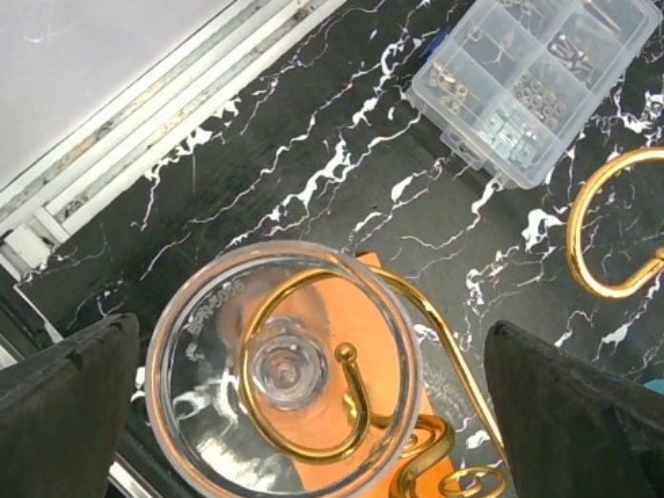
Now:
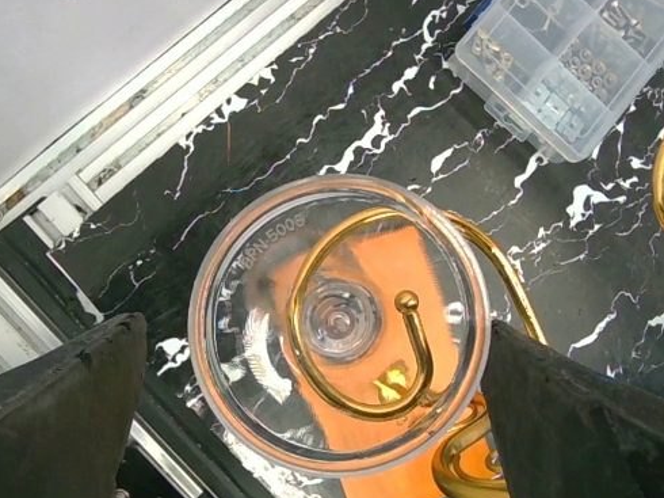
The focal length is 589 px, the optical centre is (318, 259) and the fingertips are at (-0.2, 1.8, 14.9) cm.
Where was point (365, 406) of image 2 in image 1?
[309, 450]
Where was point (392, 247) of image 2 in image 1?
[340, 294]
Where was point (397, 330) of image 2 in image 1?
[339, 378]
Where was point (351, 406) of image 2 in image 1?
[296, 451]
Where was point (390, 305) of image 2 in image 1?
[333, 356]
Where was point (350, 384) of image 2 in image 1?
[295, 430]
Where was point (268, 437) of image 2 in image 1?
[219, 481]
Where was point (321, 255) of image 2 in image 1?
[268, 312]
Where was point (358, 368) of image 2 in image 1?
[303, 415]
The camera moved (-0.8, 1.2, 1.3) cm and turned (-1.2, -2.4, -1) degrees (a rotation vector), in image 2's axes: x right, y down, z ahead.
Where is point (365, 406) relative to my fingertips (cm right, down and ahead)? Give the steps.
Match in image 1: (309, 450)
Lens distortion: small
Without the rotation = (309, 450) rotated by (1.2, 2.4, 1) degrees = (330, 437)
Disparity in x = 330 − 365 = -35 px
Pixels from centre = 330 − 318 = 12 px
Depth = (focal length × move right − pixels from centre × move ahead) ÷ disparity = (589 × (-0.8) − 12 × 1.3) ÷ (-35) = (-471.2 − 15.6) ÷ (-35) = -486.8 ÷ (-35) = 13.9 cm
Right of the camera = (x − centre x) × depth ÷ focal length = (365 − 318) × 13.9 ÷ 589 = 1.1 cm
Down from the camera = (y − centre y) × depth ÷ focal length = (406 − 259) × 13.9 ÷ 589 = 3.5 cm
Offset = (right, down, depth) − fingertips = (1.1, 3.5, 13.9) − (-0.2, 1.8, 14.9) = (1.3, 1.7, -1.0) cm
If I closed now, would that point be between the fingertips? yes
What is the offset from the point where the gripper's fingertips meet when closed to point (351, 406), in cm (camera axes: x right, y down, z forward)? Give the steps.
Match in image 1: (296, 451)
Lens distortion: small
Without the rotation = (296, 451) rotated by (1.2, 2.4, 1) degrees = (318, 437)
Disparity in x = 318 − 351 = -33 px
Pixels from centre = 318 − 318 = 0 px
Depth = (focal length × move right − pixels from centre × move ahead) ÷ disparity = (589 × (-0.8) − 0 × 1.3) ÷ (-33) = (-471.2 − 0) ÷ (-33) = -471.2 ÷ (-33) = 14.3 cm
Right of the camera = (x − centre x) × depth ÷ focal length = (351 − 318) × 14.3 ÷ 589 = 0.8 cm
Down from the camera = (y − centre y) × depth ÷ focal length = (406 − 259) × 14.3 ÷ 589 = 3.6 cm
Offset = (right, down, depth) − fingertips = (0.8, 3.6, 14.3) − (-0.2, 1.8, 14.9) = (1.0, 1.8, -0.6) cm
If I closed now, would that point be between the fingertips? yes
